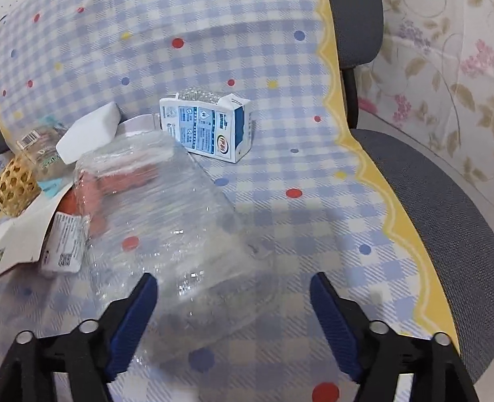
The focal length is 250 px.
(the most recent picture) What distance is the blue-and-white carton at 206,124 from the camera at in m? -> 0.267 meters
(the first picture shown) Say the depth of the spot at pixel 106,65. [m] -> 0.260 meters
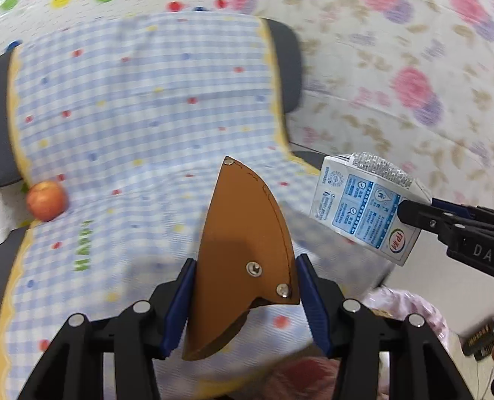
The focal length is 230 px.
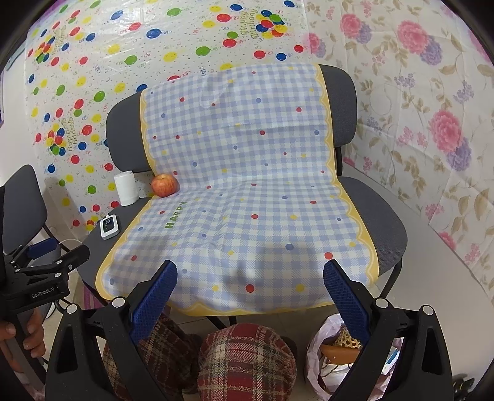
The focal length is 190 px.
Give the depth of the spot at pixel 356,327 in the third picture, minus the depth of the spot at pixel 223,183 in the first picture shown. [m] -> -0.178 meters
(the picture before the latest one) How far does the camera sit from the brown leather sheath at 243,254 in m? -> 0.114 meters
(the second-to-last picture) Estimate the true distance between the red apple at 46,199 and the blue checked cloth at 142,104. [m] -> 0.245 meters
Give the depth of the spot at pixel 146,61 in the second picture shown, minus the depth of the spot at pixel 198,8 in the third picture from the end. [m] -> 0.099 meters
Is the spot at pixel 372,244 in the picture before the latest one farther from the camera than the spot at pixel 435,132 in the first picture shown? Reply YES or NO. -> NO
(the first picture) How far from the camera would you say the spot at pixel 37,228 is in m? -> 0.159 meters
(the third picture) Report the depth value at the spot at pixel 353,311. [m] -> 0.069 meters
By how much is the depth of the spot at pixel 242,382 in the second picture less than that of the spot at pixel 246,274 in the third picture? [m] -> 0.120 meters
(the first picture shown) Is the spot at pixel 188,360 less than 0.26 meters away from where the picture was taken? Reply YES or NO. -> YES
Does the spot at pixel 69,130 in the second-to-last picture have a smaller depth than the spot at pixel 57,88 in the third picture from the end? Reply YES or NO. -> NO
